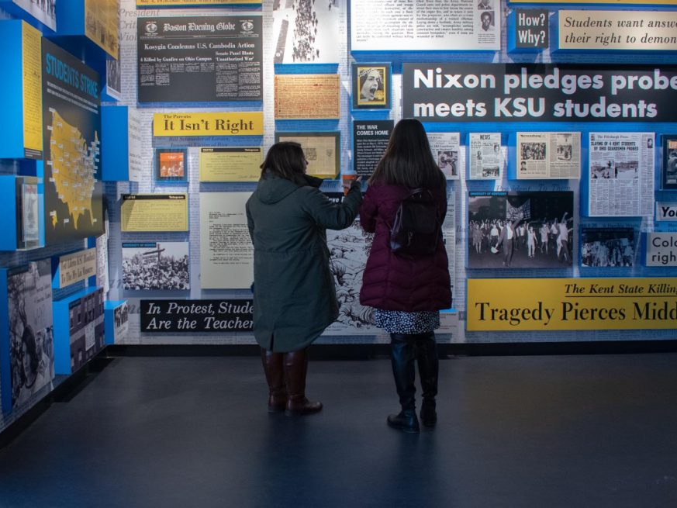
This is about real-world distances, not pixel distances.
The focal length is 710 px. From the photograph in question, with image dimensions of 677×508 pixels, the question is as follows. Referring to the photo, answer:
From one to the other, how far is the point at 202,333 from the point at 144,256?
0.70m

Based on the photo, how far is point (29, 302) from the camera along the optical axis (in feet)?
11.4

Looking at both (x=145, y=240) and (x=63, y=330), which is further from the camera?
(x=145, y=240)

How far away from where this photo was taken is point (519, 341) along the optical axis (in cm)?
517

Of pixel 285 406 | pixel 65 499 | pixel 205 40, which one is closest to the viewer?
pixel 65 499

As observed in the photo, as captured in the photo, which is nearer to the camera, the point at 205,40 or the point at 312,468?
the point at 312,468

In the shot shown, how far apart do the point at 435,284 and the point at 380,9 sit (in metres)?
2.43

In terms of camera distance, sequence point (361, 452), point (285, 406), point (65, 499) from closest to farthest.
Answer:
point (65, 499) < point (361, 452) < point (285, 406)

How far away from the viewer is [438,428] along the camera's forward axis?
11.5 ft

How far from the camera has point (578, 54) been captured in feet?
16.8

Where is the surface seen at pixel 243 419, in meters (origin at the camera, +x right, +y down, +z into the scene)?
(-0.49, 0.85, 3.69)

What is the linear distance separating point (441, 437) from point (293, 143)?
1.62 metres

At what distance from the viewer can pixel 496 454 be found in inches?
124

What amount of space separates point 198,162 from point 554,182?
2.55m

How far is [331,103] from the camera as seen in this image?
501cm

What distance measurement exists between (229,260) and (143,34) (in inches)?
66.8

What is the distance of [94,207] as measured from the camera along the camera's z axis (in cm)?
449

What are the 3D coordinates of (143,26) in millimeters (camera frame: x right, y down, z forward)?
(-1371, -1594, 5012)

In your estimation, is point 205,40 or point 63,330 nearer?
point 63,330

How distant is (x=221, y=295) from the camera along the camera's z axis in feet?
16.9

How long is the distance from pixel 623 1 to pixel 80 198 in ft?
12.7

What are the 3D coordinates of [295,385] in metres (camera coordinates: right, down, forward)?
(-0.22, 0.68, 3.70)

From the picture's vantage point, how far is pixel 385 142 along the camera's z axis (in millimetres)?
5020
